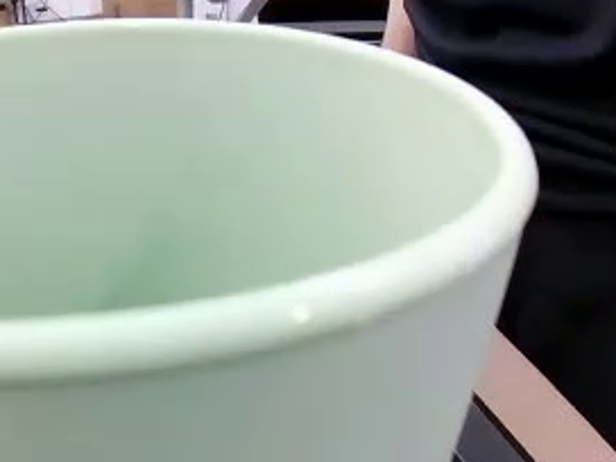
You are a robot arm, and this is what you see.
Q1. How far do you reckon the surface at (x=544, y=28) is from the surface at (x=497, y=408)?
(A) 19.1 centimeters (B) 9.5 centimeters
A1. A

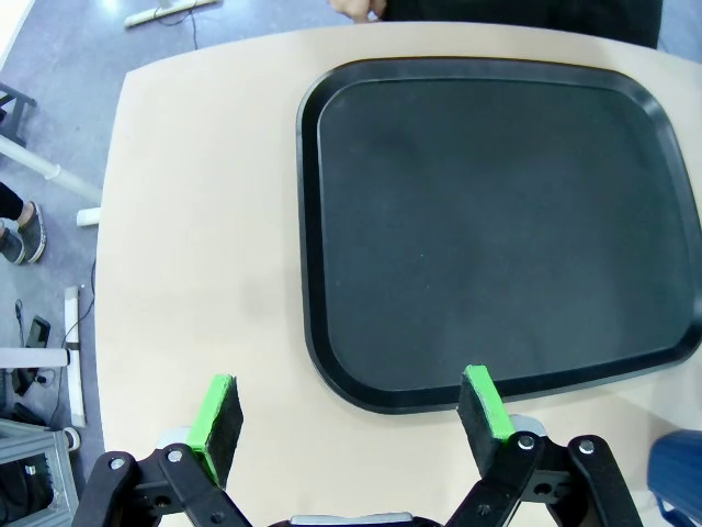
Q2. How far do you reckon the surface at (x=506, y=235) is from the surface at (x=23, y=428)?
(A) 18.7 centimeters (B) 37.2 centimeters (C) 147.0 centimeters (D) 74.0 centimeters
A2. C

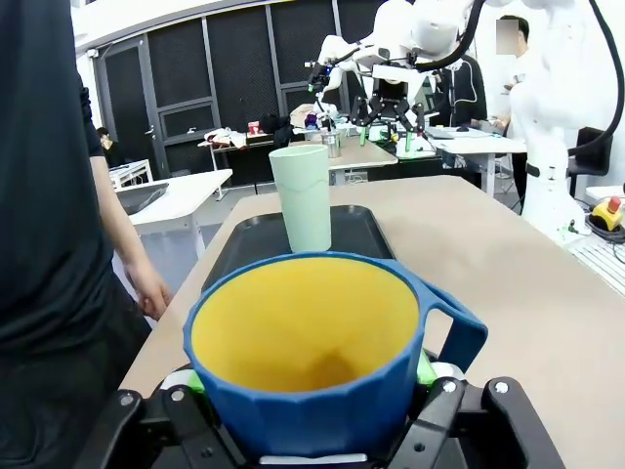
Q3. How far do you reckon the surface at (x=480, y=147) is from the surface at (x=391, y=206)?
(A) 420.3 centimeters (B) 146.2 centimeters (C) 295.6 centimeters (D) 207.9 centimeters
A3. B

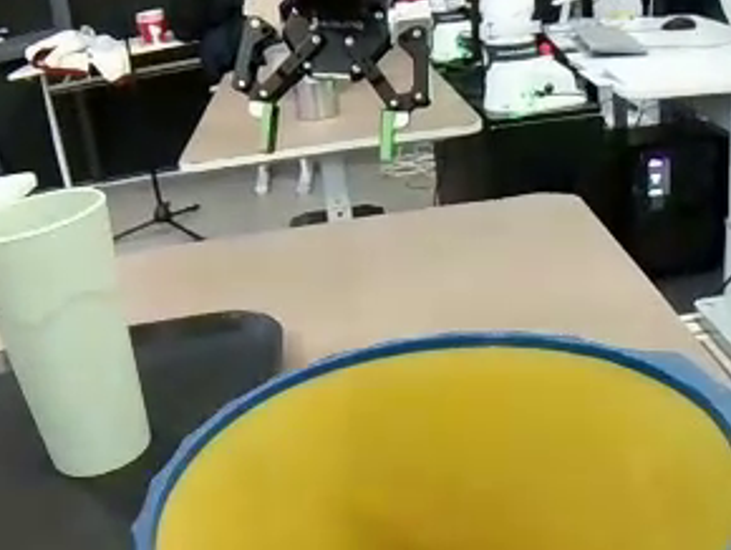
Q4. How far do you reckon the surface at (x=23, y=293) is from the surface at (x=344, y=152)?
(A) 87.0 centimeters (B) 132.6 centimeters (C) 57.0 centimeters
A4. B

